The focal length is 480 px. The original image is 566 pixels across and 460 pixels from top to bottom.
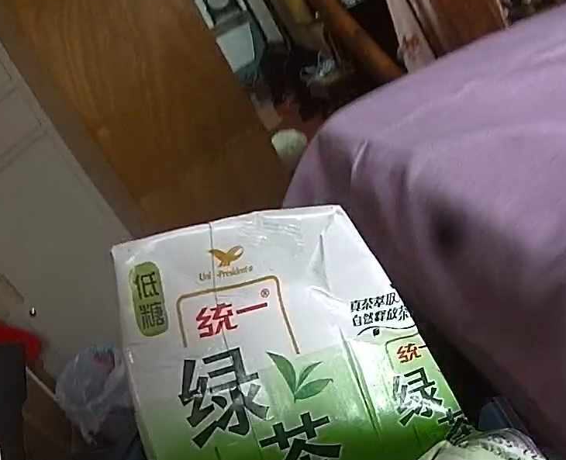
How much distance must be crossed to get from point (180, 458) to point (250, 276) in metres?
0.046

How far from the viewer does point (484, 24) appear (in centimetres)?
83.1

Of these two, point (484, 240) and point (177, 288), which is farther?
point (484, 240)

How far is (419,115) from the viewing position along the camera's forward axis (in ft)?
0.946

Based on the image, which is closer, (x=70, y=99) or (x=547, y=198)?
(x=547, y=198)

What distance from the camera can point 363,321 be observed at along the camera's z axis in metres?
0.111

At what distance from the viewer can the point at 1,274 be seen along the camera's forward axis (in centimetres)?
117.2

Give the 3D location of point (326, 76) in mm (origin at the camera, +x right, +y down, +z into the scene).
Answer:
(301, -1127, 3361)

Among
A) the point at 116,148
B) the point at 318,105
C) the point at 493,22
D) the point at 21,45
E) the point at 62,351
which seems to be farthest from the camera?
the point at 318,105

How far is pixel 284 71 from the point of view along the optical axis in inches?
147.76

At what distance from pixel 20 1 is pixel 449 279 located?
1604mm

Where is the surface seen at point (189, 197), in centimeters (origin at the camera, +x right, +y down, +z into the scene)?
(-33.2, -11.8, 167.5)

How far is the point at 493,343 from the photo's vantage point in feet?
0.619

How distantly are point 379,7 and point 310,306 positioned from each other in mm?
3482

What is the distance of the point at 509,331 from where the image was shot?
0.175 meters

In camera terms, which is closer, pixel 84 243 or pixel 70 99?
pixel 84 243

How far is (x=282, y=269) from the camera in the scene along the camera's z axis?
0.117m

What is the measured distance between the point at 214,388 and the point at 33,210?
49.11 inches

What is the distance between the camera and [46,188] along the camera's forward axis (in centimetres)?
115.1

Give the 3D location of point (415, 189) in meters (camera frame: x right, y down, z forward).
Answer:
(0.066, -0.021, 0.233)

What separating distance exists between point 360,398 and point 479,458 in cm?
3.2

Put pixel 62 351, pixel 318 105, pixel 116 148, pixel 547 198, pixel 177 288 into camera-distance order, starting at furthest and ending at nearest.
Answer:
pixel 318 105, pixel 116 148, pixel 62 351, pixel 547 198, pixel 177 288

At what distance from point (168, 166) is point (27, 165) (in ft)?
1.896
